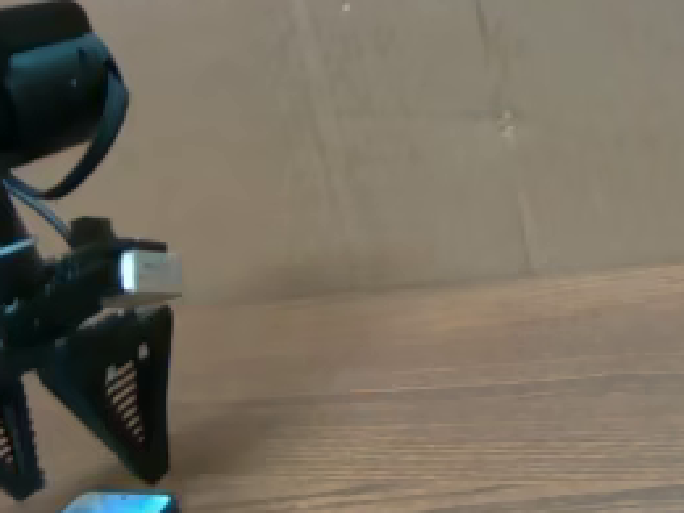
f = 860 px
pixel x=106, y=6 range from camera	0.700 metres
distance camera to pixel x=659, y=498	0.371 metres
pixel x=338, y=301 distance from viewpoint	0.706 metres
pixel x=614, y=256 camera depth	0.615 metres
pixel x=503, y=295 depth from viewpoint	0.627 metres
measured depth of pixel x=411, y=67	0.621 metres
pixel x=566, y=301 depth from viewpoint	0.588 metres
